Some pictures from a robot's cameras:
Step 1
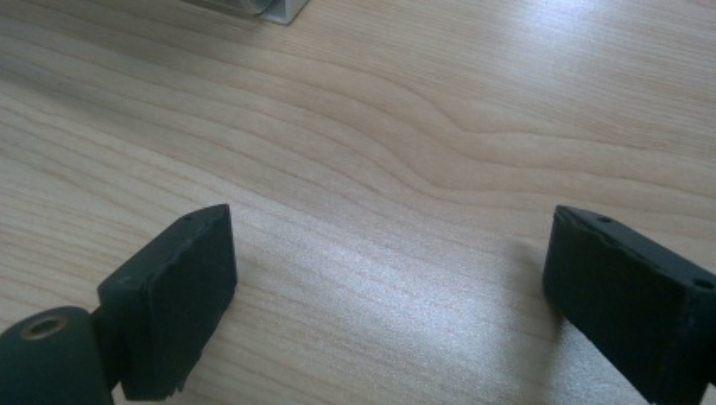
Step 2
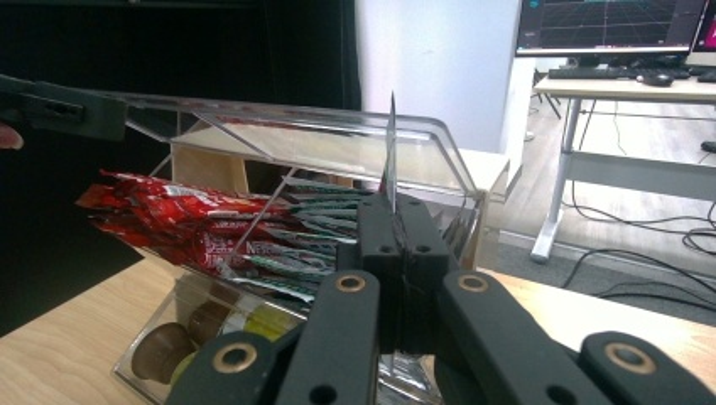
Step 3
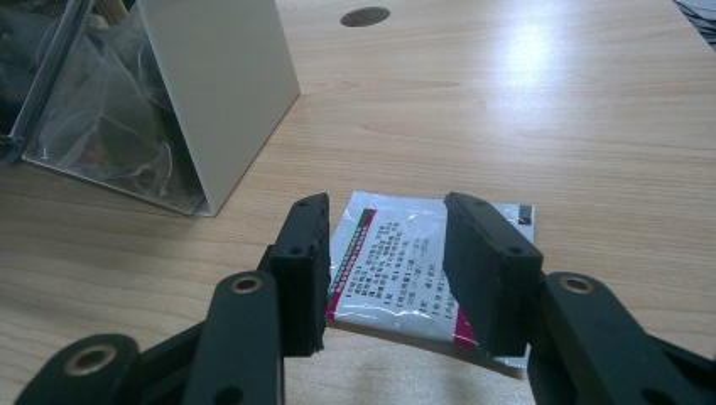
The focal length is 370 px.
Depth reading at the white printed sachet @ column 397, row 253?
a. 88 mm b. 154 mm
b
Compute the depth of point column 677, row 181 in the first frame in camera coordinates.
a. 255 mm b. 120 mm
b
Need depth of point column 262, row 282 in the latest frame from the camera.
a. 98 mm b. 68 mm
b
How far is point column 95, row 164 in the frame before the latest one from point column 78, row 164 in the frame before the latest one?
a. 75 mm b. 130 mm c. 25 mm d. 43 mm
d
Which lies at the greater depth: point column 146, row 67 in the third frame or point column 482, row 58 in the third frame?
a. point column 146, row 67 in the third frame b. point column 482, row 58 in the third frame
b
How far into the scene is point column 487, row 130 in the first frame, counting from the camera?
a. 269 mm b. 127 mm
b
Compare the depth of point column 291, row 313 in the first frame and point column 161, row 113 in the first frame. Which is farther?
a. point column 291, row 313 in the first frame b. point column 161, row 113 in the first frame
b
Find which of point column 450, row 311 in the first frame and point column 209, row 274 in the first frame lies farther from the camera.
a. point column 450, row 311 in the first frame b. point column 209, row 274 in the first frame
a
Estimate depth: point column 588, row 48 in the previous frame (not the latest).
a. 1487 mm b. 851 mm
a
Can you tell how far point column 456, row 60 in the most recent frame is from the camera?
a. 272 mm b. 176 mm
a
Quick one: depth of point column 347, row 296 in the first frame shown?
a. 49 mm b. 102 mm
b
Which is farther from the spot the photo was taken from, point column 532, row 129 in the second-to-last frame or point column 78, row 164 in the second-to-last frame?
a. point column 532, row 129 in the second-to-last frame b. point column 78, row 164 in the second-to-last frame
a
